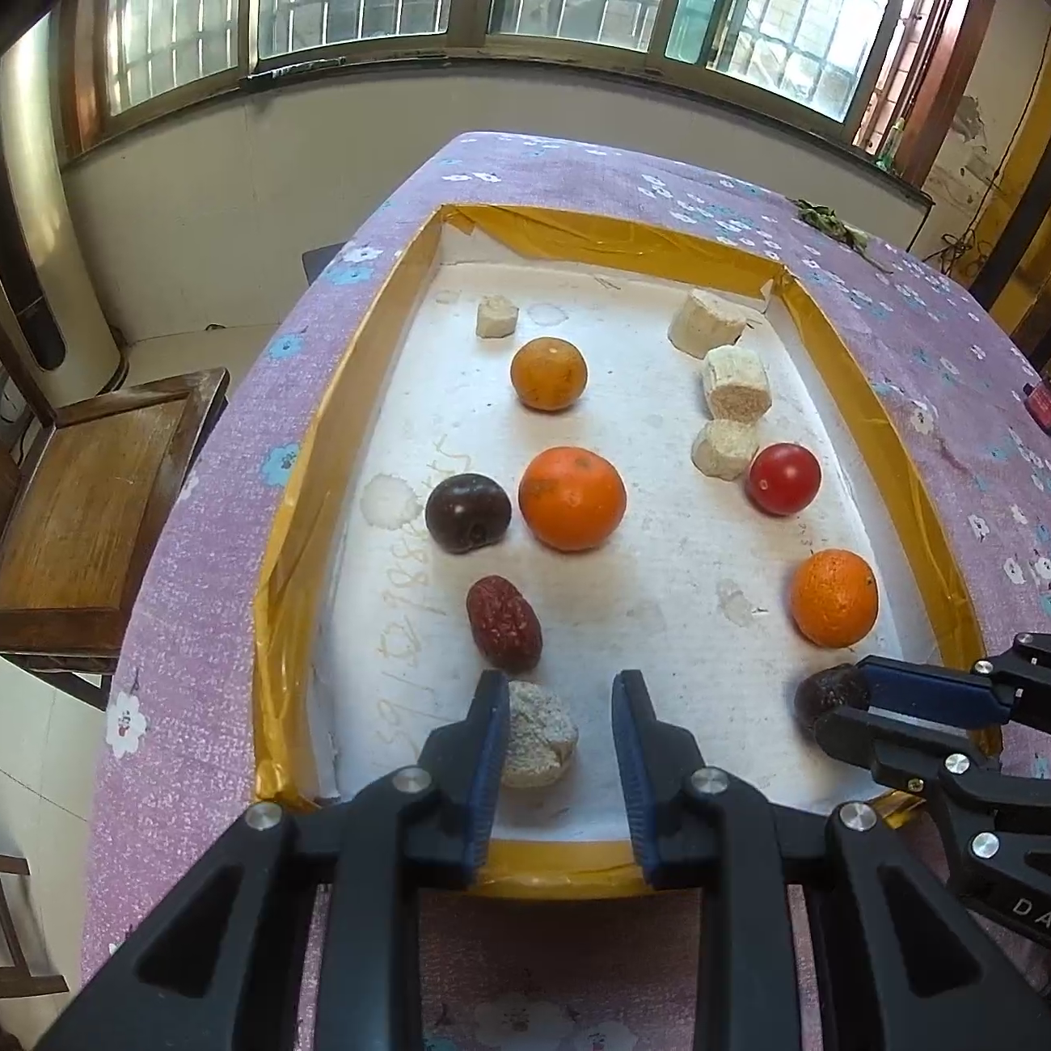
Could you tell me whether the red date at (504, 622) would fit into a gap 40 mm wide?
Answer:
yes
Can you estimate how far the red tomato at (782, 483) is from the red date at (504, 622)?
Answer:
Just about 120 mm.
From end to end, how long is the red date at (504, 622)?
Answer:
Approximately 30 mm.
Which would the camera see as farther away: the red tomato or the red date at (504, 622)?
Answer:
The red tomato is further away.
